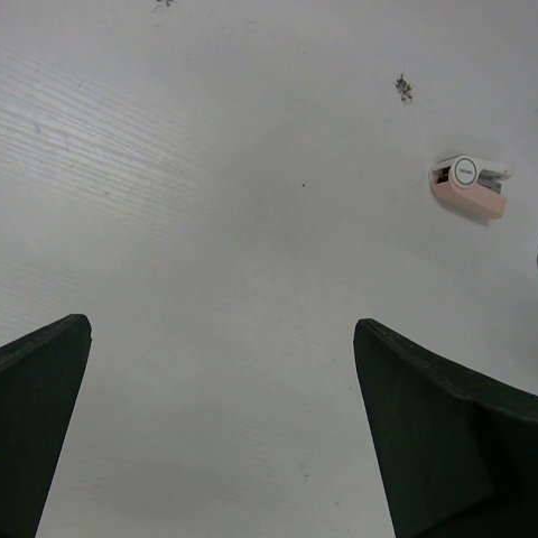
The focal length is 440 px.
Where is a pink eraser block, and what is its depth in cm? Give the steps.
Pixel: (470, 188)
Edge pixels: (429, 173), (504, 195)
Size in the image = √((504 − 429)² + (195 − 173)²) = 78 px
Real size ≈ 6.2 cm
Distance from the camera = focal length × real size ÷ size in the image = 440 × 6.2 ÷ 78 = 35.0 cm
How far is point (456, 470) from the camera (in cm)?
8.1
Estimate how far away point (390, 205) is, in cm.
34.9
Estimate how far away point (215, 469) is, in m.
0.31
